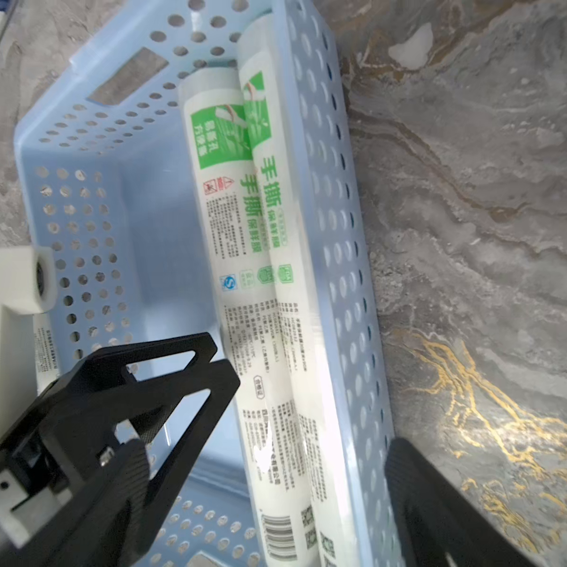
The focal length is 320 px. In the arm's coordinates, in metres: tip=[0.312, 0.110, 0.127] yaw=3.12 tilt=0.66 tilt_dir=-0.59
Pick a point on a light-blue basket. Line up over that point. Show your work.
Light-blue basket: pixel (102, 160)
Where the gripper would land: (336, 389)
Offset right in the picture ≈ -0.263 m
Offset up in the picture ≈ 0.127 m
Picture right, in the arm's axes = (cos(yaw), sin(yaw)) = (cos(3.12), sin(3.12)) = (-1.000, 0.022)
Picture up, in the arm's axes = (-sin(yaw), cos(yaw)) = (-0.022, -1.000)
Move = offset right · picture right + offset up · picture up = -0.263 · (-1.000, 0.022) + 0.127 · (-0.022, -1.000) = (0.260, -0.133) m
Target = tip + move = (0.312, 0.110) + (0.260, -0.133) = (0.572, -0.023) m
Distance to move = √(0.260² + (-0.133)²) = 0.292 m
Lined up before the move (within 0.02 m)? 0.292 ≥ 0.02, so no
